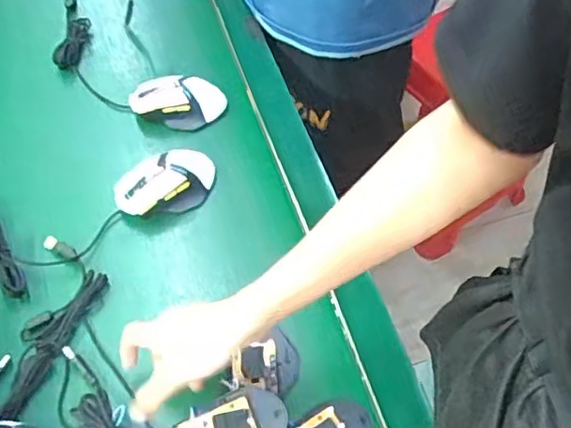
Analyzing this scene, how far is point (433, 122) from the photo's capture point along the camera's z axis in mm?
427

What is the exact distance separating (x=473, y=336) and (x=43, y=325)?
435mm

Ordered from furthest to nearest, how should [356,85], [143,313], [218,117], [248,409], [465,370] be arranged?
[356,85] > [218,117] > [143,313] > [248,409] > [465,370]

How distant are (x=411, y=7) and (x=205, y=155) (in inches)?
14.14

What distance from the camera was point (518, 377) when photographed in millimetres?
367

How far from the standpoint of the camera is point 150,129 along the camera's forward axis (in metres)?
0.78

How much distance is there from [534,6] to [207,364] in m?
0.35

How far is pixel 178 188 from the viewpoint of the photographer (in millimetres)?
690

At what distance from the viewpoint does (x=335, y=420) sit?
570mm

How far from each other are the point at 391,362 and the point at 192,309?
0.22 meters

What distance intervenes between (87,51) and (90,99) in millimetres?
79

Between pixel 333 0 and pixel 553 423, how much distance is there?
580 millimetres

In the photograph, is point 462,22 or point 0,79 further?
point 0,79

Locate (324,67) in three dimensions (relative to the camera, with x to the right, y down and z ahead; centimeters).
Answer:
(6.0, -22.7, 90.9)

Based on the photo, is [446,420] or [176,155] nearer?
[446,420]

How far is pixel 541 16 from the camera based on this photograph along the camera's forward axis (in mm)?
309

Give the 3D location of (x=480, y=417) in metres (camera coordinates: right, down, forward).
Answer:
(0.131, 0.137, 0.393)

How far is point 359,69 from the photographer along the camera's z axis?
933 millimetres

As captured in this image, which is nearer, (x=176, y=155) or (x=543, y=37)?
(x=543, y=37)

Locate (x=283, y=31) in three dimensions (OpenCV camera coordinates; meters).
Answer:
(-0.003, -0.260, 0.842)

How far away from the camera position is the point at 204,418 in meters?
0.55

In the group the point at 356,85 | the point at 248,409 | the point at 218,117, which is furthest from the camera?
the point at 356,85

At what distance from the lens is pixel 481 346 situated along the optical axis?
0.41m
